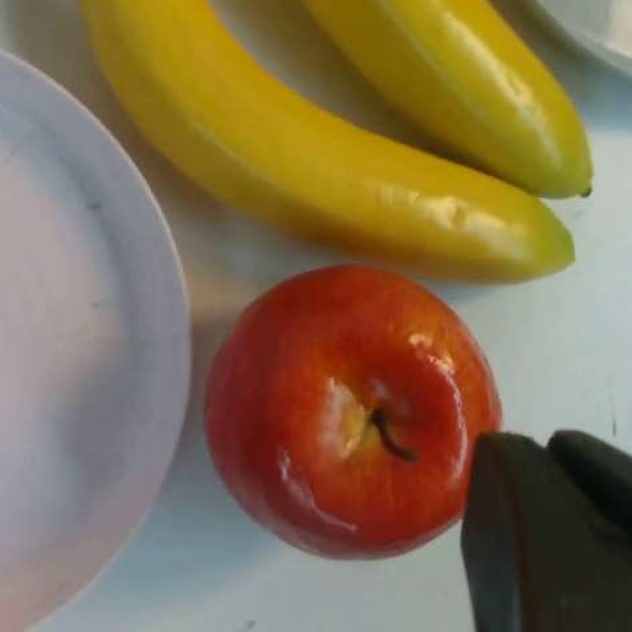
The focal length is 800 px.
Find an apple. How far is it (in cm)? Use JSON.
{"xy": [351, 394], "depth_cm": 19.9}
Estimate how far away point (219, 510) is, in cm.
26.6
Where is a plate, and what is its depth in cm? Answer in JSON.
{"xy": [1, 337], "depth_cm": 25.2}
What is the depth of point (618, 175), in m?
0.28
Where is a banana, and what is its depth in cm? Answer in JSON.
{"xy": [308, 174], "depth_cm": 22.9}
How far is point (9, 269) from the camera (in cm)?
25.1
